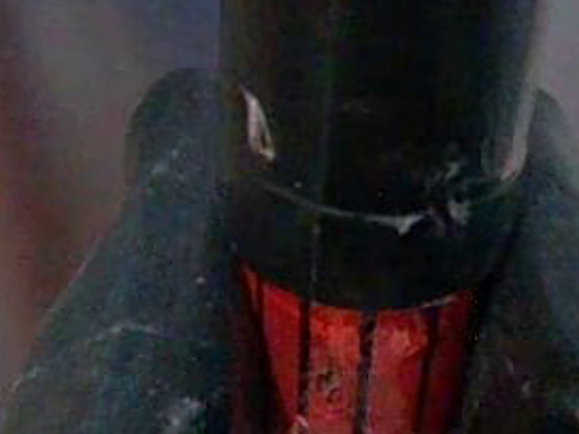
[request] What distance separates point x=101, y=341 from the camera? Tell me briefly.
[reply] 6.2 cm or so.
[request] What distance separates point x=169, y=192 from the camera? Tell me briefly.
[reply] 7.4 cm or so.
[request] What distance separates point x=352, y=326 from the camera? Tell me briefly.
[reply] 6.9 cm or so.
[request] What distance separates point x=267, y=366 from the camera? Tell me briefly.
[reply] 7.6 cm or so.
